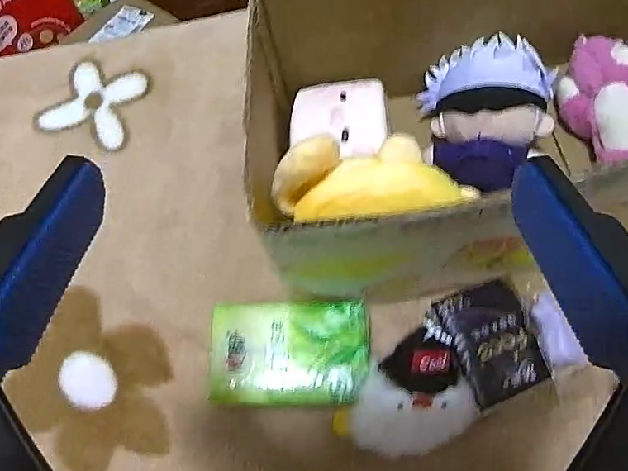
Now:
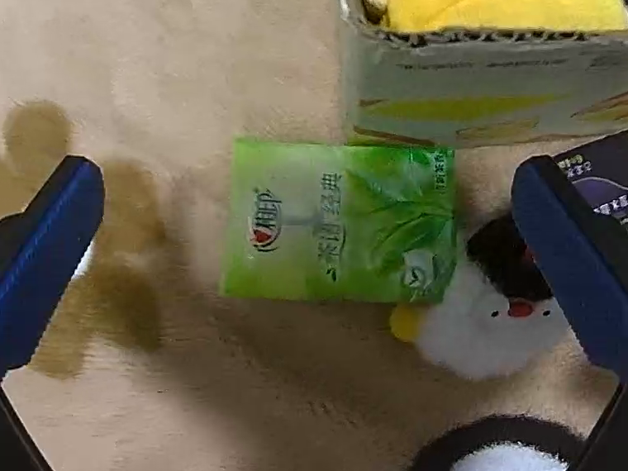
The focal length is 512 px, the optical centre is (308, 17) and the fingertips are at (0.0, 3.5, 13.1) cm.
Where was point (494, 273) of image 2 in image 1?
[397, 379]
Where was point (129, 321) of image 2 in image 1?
[144, 433]
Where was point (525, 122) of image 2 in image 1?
[408, 277]
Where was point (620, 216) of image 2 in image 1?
[500, 335]
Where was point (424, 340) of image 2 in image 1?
[354, 432]
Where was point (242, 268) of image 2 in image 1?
[221, 386]
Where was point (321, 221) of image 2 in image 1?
[272, 351]
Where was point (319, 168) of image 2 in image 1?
[270, 318]
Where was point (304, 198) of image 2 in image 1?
[260, 337]
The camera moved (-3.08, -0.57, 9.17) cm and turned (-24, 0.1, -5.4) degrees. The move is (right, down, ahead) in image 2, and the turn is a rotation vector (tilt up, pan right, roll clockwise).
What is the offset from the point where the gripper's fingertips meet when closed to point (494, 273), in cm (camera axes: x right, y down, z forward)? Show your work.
Same point in image 1: (397, 379)
Lens distortion: too large to triangulate
Estimated depth ≈ 13.4 cm
Right of the camera ≈ 5.7 cm
Down from the camera ≈ 7.8 cm
From the fingertips = (right, down, depth) - fingertips = (5.7, 7.8, 13.4) - (0.0, 3.5, 13.1) = (5.7, 4.3, 0.3) cm
Between the fingers? no
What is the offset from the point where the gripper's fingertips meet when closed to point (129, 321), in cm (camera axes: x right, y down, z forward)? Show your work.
Same point in image 1: (144, 433)
Lens distortion: too large to triangulate
Estimated depth ≈ 16.0 cm
Right of the camera ≈ -6.8 cm
Down from the camera ≈ 11.5 cm
From the fingertips = (right, down, depth) - fingertips = (-6.8, 11.5, 16.0) - (0.0, 3.5, 13.1) = (-6.8, 8.0, 2.9) cm
Between the fingers? no
